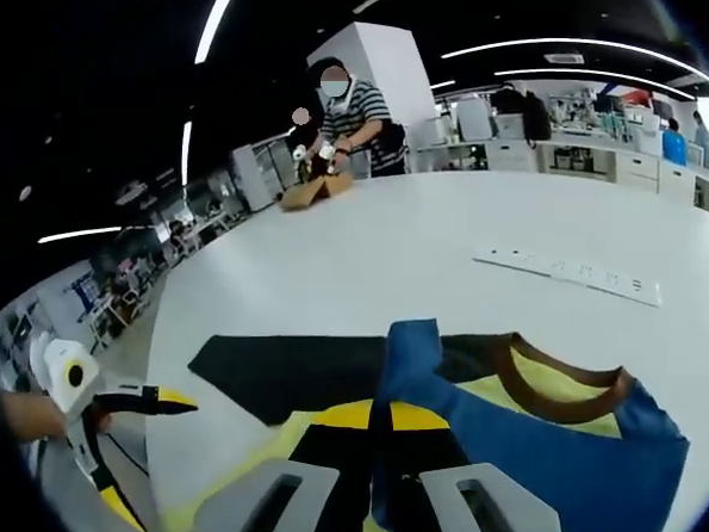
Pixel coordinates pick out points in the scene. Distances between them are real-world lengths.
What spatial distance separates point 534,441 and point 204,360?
0.46 m

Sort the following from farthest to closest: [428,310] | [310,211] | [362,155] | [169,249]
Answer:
[169,249]
[362,155]
[310,211]
[428,310]

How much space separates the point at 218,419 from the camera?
0.790 ft

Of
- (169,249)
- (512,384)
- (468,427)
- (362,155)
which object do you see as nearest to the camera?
(468,427)

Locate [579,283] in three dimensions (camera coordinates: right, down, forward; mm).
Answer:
(283, 16, 226)

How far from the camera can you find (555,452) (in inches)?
3.71

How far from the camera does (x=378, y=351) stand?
26.5 centimetres

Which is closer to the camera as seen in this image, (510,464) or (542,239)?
(510,464)

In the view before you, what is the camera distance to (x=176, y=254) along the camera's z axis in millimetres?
4553

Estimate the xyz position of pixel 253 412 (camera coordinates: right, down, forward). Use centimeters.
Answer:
(-12.1, 16.5, 24.0)

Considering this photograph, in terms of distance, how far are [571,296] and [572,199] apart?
374 millimetres

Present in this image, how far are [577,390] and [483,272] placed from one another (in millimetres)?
213

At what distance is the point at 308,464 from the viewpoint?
5.4 cm

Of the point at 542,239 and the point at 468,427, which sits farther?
the point at 542,239

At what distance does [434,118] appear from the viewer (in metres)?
2.09

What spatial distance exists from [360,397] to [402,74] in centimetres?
314.7

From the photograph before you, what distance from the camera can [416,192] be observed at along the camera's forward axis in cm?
76.8

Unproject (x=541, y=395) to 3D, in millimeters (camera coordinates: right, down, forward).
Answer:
(150, 104, 143)

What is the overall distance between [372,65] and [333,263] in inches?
103.56

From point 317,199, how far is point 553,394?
1200 mm

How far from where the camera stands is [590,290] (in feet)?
0.68

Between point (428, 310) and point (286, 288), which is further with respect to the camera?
point (286, 288)

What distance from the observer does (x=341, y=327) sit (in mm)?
325
